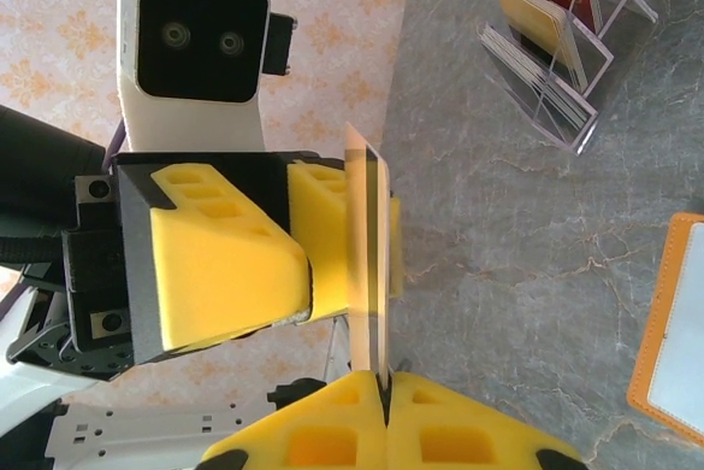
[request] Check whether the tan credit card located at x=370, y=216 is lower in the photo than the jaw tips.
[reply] No.
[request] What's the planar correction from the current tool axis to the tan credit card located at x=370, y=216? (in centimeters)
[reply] Go 0.4cm left and 3.4cm up.
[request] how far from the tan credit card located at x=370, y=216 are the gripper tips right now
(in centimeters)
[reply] Distance is 3.6cm.
